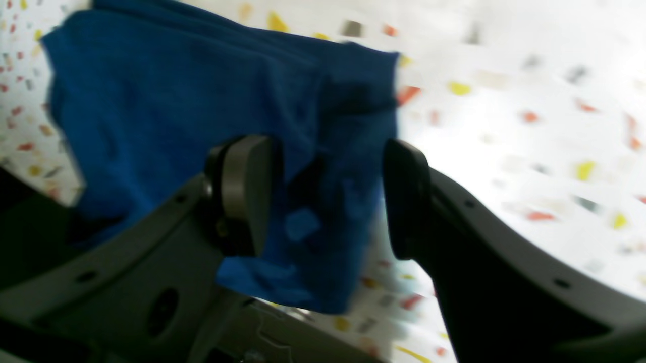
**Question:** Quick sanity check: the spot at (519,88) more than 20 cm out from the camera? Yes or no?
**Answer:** No.

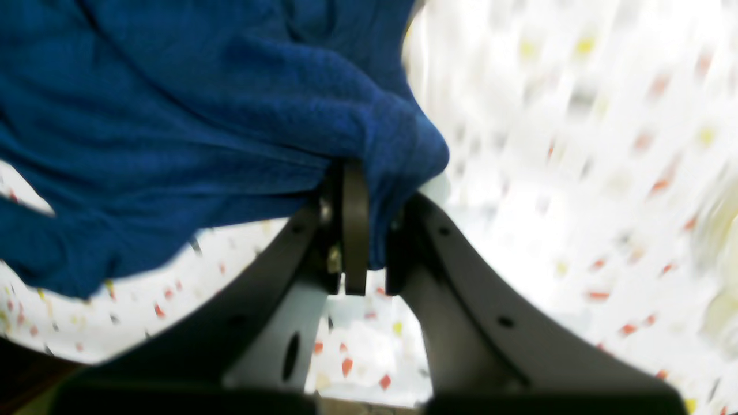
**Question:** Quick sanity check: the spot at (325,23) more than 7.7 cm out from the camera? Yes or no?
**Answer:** Yes.

